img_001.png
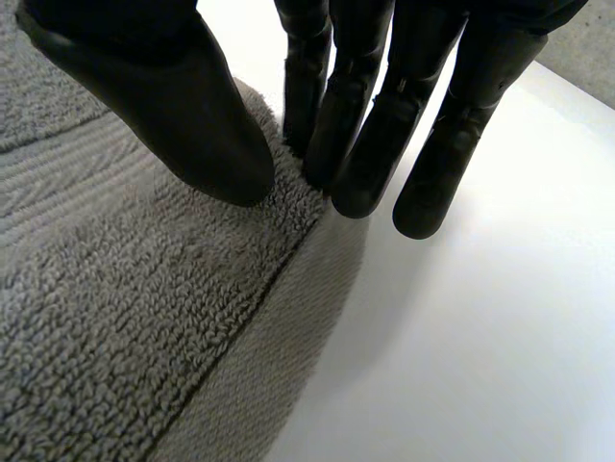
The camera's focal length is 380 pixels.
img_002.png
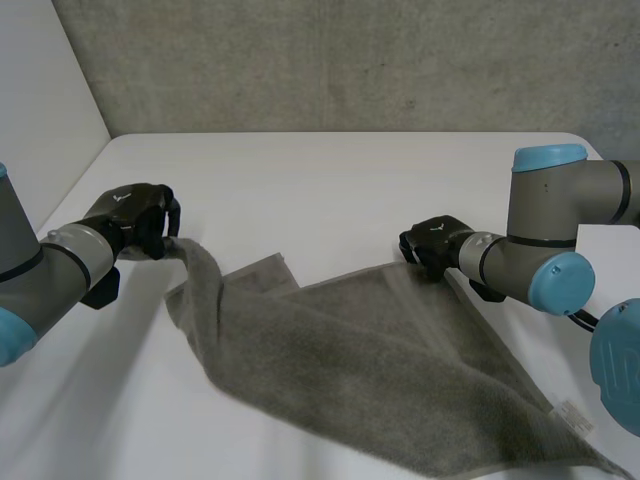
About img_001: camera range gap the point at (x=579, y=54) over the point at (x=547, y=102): 0.076m.
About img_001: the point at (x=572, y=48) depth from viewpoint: 0.450m.
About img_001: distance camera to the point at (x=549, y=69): 0.470m.
